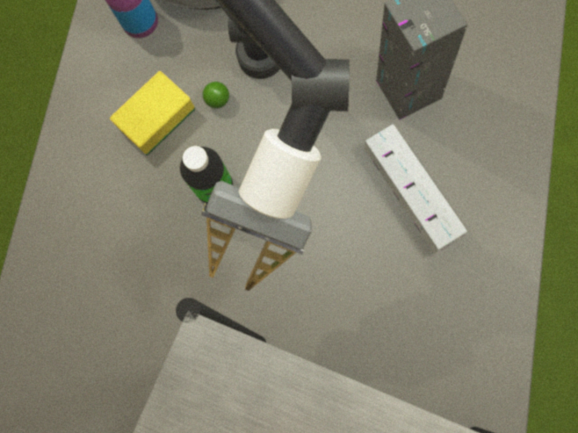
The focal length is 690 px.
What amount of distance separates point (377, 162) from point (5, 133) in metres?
1.451

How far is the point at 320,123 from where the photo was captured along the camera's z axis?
0.723m

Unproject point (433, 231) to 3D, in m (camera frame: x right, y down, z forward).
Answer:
(0.196, 0.020, 0.926)

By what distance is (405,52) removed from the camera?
82.7 centimetres

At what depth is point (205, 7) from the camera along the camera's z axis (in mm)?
1025

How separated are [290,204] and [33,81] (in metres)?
1.583

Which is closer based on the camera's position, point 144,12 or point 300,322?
point 300,322

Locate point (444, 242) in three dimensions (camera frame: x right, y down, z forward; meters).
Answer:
(0.210, 0.036, 0.921)

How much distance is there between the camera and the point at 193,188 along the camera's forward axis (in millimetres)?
923

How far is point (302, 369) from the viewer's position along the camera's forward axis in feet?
1.636

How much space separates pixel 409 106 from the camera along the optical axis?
3.191ft

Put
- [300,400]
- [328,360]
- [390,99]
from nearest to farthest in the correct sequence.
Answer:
[300,400] < [328,360] < [390,99]

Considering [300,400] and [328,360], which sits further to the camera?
[328,360]

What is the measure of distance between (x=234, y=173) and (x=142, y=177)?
0.137 metres

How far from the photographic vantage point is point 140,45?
1.069 meters

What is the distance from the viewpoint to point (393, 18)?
31.89 inches

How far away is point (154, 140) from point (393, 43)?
376 millimetres
